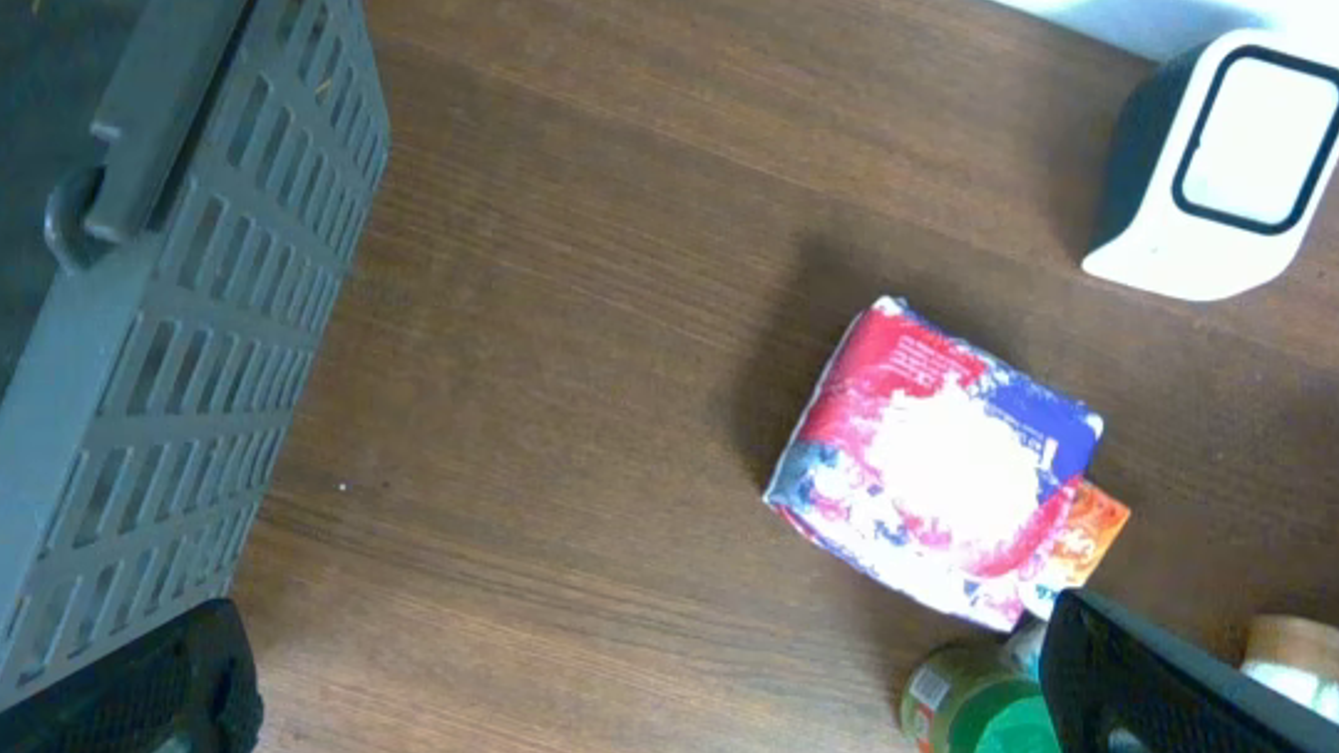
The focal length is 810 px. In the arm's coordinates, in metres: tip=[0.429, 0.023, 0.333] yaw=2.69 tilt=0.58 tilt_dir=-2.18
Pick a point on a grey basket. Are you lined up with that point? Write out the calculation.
Grey basket: at (80, 391)
Where the gripper would land: (587, 491)
Offset right in the picture ≈ -0.125 m
Offset up in the picture ≈ 0.035 m
Picture right, in the arm's axes = (cos(yaw), sin(yaw)) = (cos(2.69), sin(2.69)) = (-0.900, 0.436)
Picture up, in the arm's axes = (-sin(yaw), cos(yaw)) = (-0.436, -0.900)
Move = offset right × picture right + offset up × picture up = -0.125 × (-0.900, 0.436) + 0.035 × (-0.436, -0.900) = (0.097, -0.086) m
Target = tip + move = (0.429, 0.023) + (0.097, -0.086) = (0.526, -0.063) m
Distance to move = √(0.097² + (-0.086)²) = 0.130 m
Lined up (within 0.02 m)? 0.130 ≥ 0.02, so no
